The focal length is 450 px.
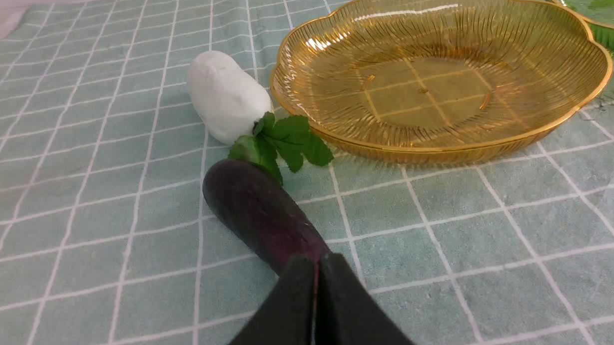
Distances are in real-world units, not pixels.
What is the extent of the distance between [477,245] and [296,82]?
20.5 cm

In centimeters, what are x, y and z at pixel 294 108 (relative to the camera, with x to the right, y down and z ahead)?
(-0.9, -4.7, 33.4)

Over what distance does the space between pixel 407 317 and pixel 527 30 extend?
0.29 metres

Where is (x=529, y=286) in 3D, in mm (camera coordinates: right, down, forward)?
(117, 60, 238)

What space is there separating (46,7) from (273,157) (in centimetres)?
55.9

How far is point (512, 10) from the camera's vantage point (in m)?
0.40

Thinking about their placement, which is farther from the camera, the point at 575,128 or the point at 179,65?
the point at 179,65

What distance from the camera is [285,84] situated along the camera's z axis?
372 millimetres

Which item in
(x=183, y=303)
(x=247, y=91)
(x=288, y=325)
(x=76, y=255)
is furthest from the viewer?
(x=247, y=91)

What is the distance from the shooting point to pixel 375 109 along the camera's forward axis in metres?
0.37

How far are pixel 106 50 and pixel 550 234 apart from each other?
1.641ft

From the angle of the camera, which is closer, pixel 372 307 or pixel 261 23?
pixel 372 307

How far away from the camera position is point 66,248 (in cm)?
30.3

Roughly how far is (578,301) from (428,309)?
0.07 m

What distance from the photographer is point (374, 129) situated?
1.159 ft

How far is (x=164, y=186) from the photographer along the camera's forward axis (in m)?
0.34

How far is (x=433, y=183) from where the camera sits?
0.990ft

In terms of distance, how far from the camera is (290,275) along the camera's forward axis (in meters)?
0.10

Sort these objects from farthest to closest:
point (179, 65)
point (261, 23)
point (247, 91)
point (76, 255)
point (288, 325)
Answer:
point (261, 23) → point (179, 65) → point (247, 91) → point (76, 255) → point (288, 325)

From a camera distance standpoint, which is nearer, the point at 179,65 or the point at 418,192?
the point at 418,192

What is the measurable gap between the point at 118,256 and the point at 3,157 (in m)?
0.19

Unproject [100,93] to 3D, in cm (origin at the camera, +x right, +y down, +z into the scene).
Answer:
(-20.9, -8.0, 45.8)

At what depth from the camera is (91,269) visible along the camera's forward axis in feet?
0.94
